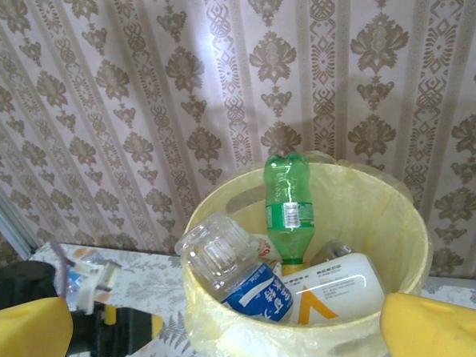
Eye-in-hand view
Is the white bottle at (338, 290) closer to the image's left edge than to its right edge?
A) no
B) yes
A
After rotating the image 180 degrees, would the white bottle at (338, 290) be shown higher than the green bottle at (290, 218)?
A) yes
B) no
A
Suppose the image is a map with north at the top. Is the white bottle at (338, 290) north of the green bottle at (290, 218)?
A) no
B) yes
A
